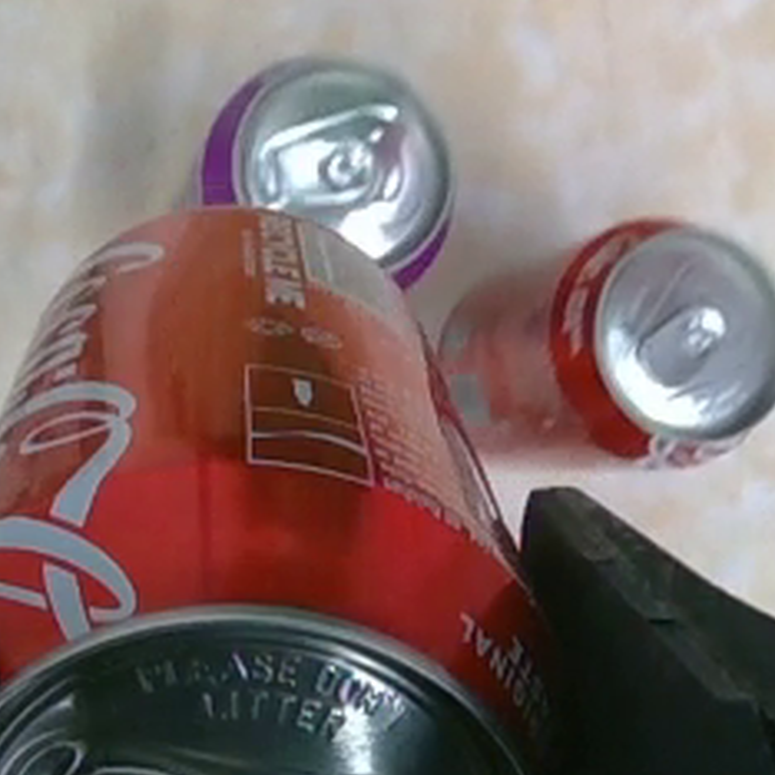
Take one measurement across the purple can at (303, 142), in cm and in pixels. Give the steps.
True size ≈ 6.0 cm
Edges: (221, 110), (452, 200)
Size in the image = √((452 − 221)² + (200 − 110)²) = 248 px
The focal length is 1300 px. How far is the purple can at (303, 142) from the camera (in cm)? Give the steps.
Distance from the camera = focal length × true size ÷ size in the image = 1300 × 6.0 ÷ 248 = 31.5 cm
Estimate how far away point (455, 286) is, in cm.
43.3
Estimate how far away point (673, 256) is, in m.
0.32
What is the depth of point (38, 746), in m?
0.10
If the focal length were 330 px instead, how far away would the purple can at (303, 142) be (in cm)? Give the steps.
Distance from the camera = focal length × true size ÷ size in the image = 330 × 6.0 ÷ 248 = 8.0 cm
